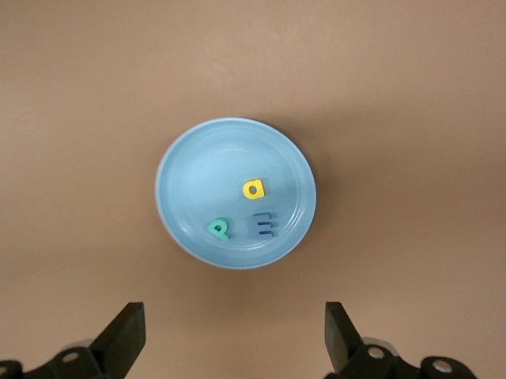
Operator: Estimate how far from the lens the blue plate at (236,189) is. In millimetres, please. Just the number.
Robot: 397
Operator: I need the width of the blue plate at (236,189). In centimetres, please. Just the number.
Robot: 19.8
